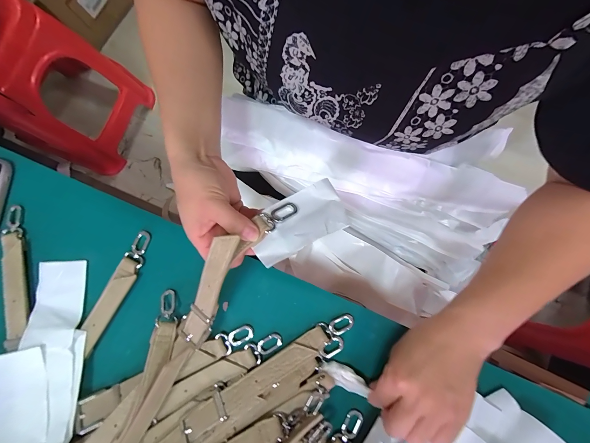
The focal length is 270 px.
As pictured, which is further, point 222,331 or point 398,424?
point 222,331

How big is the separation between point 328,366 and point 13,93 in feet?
3.424

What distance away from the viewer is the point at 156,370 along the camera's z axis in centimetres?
29.4

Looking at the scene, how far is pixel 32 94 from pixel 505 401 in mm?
1211

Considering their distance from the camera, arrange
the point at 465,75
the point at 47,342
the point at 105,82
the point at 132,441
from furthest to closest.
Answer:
the point at 105,82, the point at 47,342, the point at 132,441, the point at 465,75

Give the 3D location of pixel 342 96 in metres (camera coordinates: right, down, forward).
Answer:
(0.043, -0.113, 0.245)

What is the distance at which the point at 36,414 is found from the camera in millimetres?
300

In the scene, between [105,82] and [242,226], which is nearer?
[242,226]

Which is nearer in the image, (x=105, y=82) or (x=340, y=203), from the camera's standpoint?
(x=340, y=203)

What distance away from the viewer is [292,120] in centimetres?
35.9

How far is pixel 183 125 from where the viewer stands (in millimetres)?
275

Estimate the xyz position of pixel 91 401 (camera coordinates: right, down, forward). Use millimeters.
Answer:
(-230, 204, 306)

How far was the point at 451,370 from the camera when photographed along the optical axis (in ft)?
0.798

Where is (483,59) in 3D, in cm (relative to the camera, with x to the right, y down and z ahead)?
(12.4, -10.7, 17.8)

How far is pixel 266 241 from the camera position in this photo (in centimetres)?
25.5

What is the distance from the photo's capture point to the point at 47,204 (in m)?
0.366

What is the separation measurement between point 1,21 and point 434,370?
1.131 m

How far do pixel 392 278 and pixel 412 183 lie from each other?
0.488 ft

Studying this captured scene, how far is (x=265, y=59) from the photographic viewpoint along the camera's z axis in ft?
0.804

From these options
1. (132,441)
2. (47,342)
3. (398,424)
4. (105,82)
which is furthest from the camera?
(105,82)

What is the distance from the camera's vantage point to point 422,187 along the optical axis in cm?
35.8

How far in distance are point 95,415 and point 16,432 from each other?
79mm

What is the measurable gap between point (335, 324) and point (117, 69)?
47.14 inches
